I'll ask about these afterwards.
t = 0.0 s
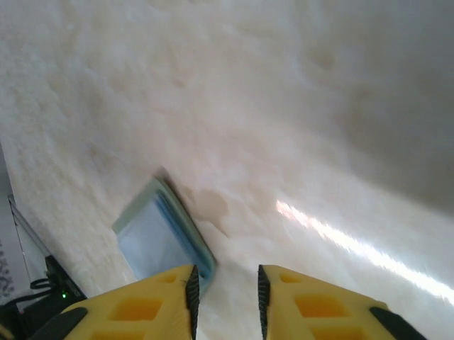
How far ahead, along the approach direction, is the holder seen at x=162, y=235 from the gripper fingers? About 9.4 cm.
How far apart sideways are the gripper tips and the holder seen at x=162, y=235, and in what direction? About 4.7 cm left.
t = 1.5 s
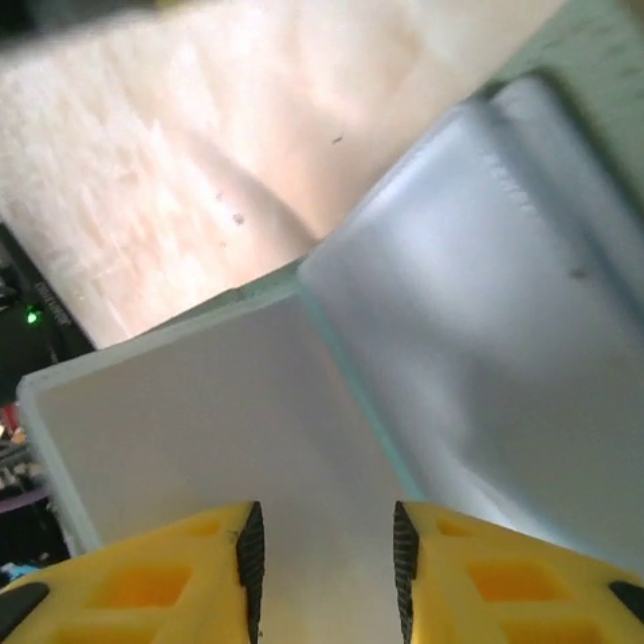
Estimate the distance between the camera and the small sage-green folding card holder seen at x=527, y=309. Looks like 9.3 cm.
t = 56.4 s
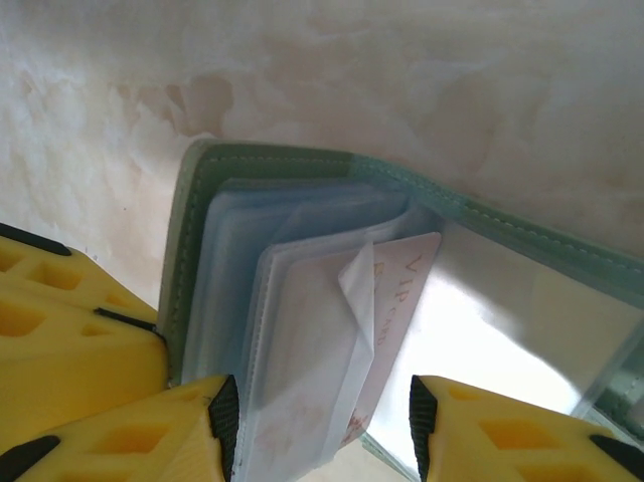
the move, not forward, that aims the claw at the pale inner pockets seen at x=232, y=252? 1.8 cm left and 3.8 cm up in the gripper frame.
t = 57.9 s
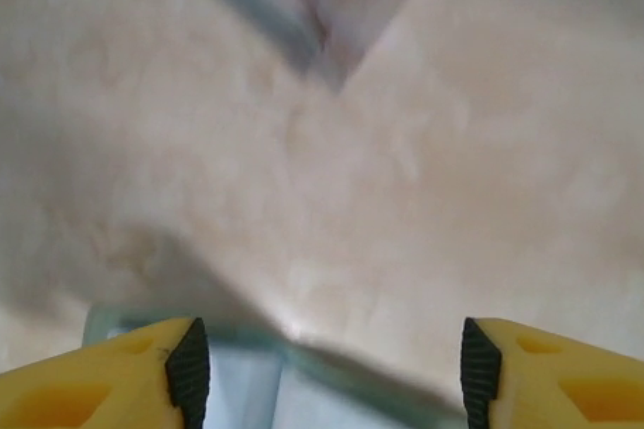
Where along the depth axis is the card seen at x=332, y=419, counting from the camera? About 21.6 cm from the camera.
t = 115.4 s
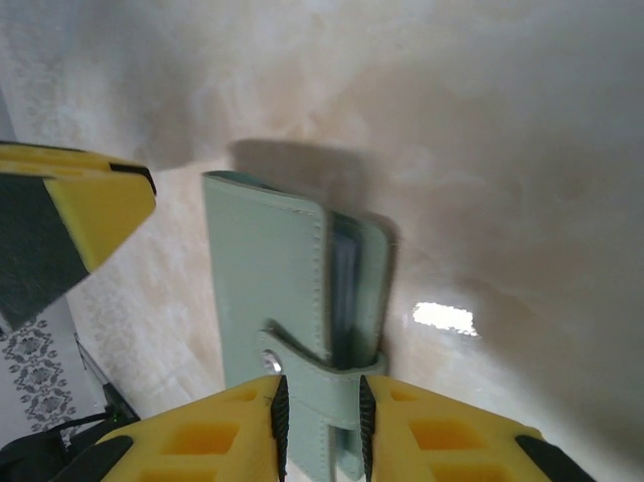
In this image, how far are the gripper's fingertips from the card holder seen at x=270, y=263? approx 4.6 cm
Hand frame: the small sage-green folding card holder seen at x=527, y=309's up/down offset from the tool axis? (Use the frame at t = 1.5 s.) A correction of 3.5 cm up.
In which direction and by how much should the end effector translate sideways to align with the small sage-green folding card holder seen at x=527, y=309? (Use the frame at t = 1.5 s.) 3.5 cm right, roughly.
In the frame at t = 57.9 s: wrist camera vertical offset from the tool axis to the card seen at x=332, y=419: Roughly 12.2 cm down.
